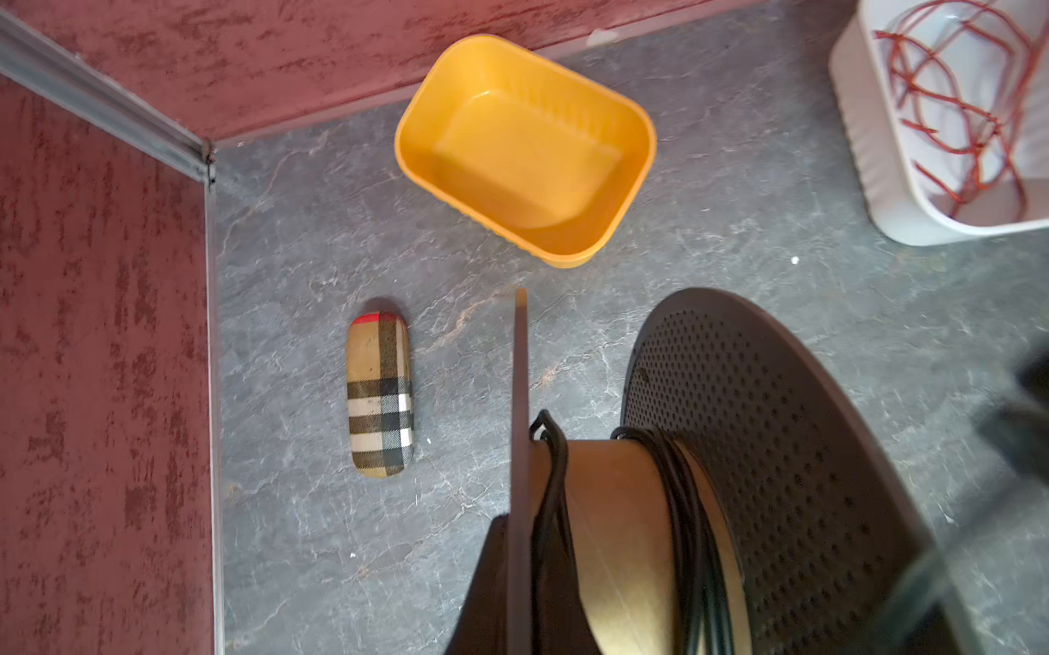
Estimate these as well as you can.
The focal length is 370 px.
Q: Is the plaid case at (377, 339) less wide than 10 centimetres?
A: Yes
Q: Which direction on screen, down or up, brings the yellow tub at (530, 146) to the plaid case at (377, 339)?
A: down
